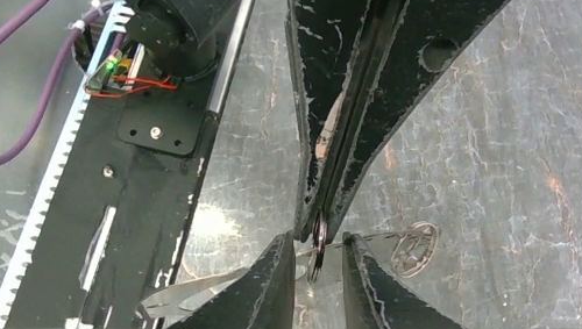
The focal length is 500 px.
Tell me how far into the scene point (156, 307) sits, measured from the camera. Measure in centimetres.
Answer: 41.5 cm.
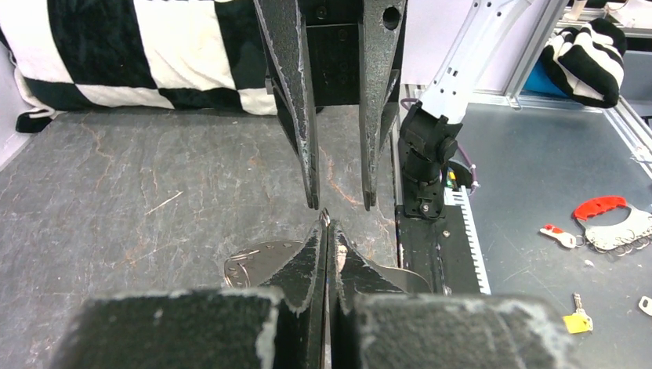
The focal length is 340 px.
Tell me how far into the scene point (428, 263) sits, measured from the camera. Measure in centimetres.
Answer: 51.0 cm.
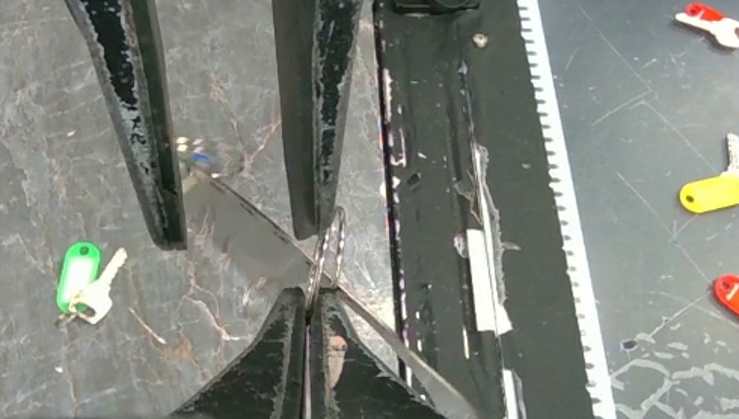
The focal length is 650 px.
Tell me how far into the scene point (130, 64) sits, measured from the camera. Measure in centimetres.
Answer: 8.9 cm.
